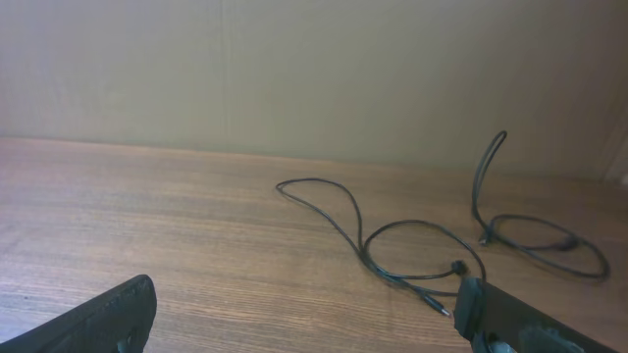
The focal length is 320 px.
From the viewpoint of this photo, the surface at column 258, row 74 is 58 cm away.
From the viewpoint of this photo, the surface at column 586, row 308 is 32 cm away.
Along the camera's viewing axis, the surface at column 287, row 159 is 63 cm out.
The estimated depth of the surface at column 275, row 156 from the camera is 63 cm.
For the surface at column 193, row 170 versus the surface at column 478, row 207, closer to the camera is the surface at column 478, row 207.
The range from the camera to the surface at column 490, row 88 is 55 cm.
